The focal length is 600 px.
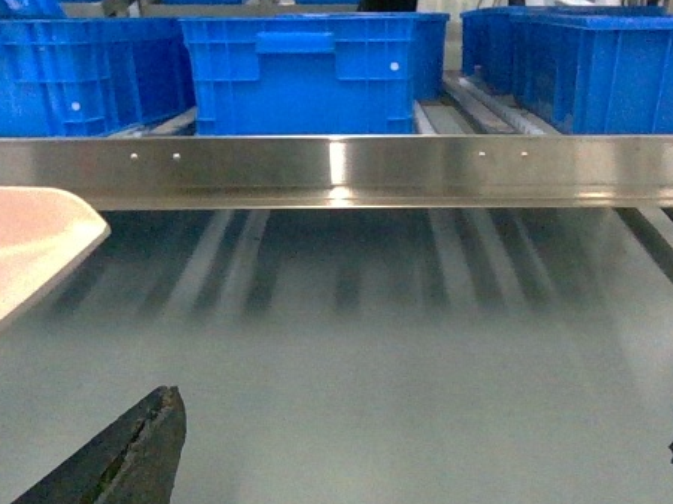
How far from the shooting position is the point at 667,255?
1.210m

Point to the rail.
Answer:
[360, 172]

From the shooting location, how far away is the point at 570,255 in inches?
48.43

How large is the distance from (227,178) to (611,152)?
52.0 cm

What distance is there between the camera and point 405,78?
2.708 ft

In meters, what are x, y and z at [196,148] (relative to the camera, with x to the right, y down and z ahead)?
(-0.185, -0.137, 0.809)

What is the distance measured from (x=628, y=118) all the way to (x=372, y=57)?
36.6 cm

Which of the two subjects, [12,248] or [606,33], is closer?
[12,248]

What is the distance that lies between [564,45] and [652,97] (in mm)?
151

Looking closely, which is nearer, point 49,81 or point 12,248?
point 12,248

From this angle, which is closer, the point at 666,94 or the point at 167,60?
the point at 666,94

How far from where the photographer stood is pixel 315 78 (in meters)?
0.833

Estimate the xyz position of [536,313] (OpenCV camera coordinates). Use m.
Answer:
(0.363, 0.112, 1.061)

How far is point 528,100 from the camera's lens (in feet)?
3.564

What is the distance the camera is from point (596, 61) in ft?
2.587

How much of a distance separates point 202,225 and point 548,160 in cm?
88.4

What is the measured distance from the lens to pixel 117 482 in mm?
78

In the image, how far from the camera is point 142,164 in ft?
2.690
